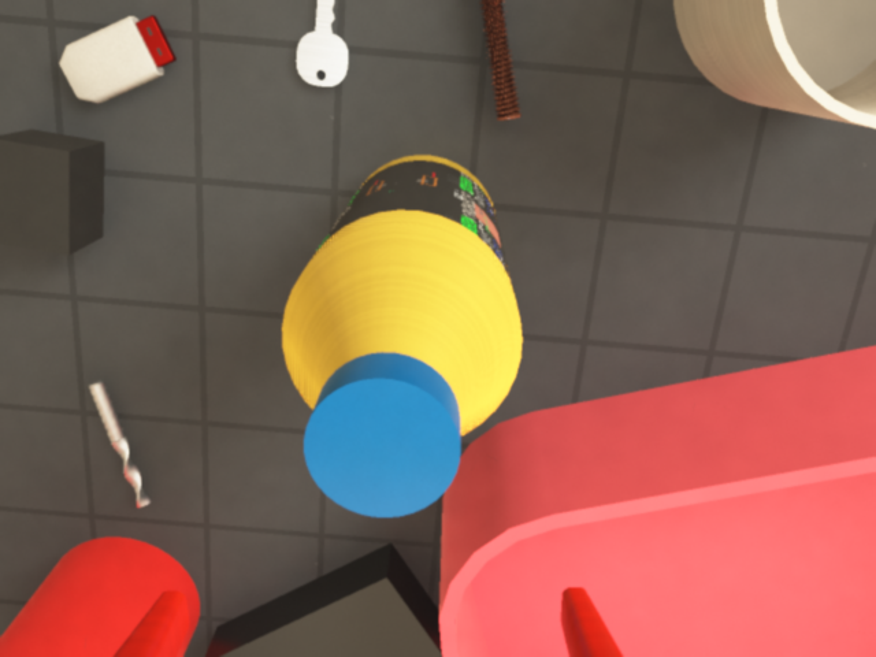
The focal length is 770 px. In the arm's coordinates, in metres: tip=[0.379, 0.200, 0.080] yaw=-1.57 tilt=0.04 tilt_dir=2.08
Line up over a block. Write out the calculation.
Block: pixel (51, 190)
Where the gripper would land: (397, 454)
Offset right in the image: about -0.137 m
Offset up in the image: about 0.044 m
Image right, in the arm's axes = (cos(yaw), sin(yaw)) = (cos(-1.57), sin(-1.57)) = (0.001, -1.000)
Image up, in the arm's axes = (-sin(yaw), cos(yaw)) = (1.000, 0.001)
Move = offset right * image right + offset up * image up = -0.137 * (0.001, -1.000) + 0.044 * (1.000, 0.001) = (0.044, 0.137) m
Goal = tip + move = (0.379, 0.200) + (0.044, 0.137) = (0.423, 0.337) m
Length of the move = sqrt(0.044^2 + 0.137^2) = 0.144 m
Lined up before moving (within 0.02 m)? 0.144 >= 0.02, so no
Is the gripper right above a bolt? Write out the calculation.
Bolt: pixel (500, 62)
Where the gripper would land: (397, 454)
Offset right in the image: about 0.030 m
Offset up in the image: about 0.088 m
Image right, in the arm's axes = (cos(yaw), sin(yaw)) = (cos(-1.57), sin(-1.57)) = (0.001, -1.000)
Image up, in the arm's axes = (-sin(yaw), cos(yaw)) = (1.000, 0.001)
Move = offset right * image right + offset up * image up = 0.030 * (0.001, -1.000) + 0.088 * (1.000, 0.001) = (0.088, -0.030) m
Goal = tip + move = (0.379, 0.200) + (0.088, -0.030) = (0.467, 0.170) m
Length of the move = sqrt(0.088^2 + (-0.030)^2) = 0.093 m
Lined up (within 0.02 m)? 0.093 >= 0.02, so no
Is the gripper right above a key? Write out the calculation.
Key: pixel (323, 49)
Where the gripper would land: (397, 454)
Offset right in the image: about -0.037 m
Offset up in the image: about 0.093 m
Image right, in the arm's axes = (cos(yaw), sin(yaw)) = (cos(-1.57), sin(-1.57)) = (0.001, -1.000)
Image up, in the arm's axes = (-sin(yaw), cos(yaw)) = (1.000, 0.001)
Move = offset right * image right + offset up * image up = -0.037 * (0.001, -1.000) + 0.093 * (1.000, 0.001) = (0.093, 0.037) m
Goal = tip + move = (0.379, 0.200) + (0.093, 0.037) = (0.472, 0.237) m
Length of the move = sqrt(0.093^2 + 0.037^2) = 0.100 m
Lined up (within 0.02 m)? 0.100 >= 0.02, so no
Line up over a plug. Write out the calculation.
Plug: pixel (117, 59)
Where the gripper would land: (397, 454)
Offset right in the image: about -0.115 m
Offset up in the image: about 0.089 m
Image right, in the arm's axes = (cos(yaw), sin(yaw)) = (cos(-1.57), sin(-1.57)) = (0.001, -1.000)
Image up, in the arm's axes = (-sin(yaw), cos(yaw)) = (1.000, 0.001)
Move = offset right * image right + offset up * image up = -0.115 * (0.001, -1.000) + 0.089 * (1.000, 0.001) = (0.089, 0.115) m
Goal = tip + move = (0.379, 0.200) + (0.089, 0.115) = (0.468, 0.315) m
Length of the move = sqrt(0.089^2 + 0.115^2) = 0.145 m
Lined up before moving (within 0.02 m)? 0.145 >= 0.02, so no
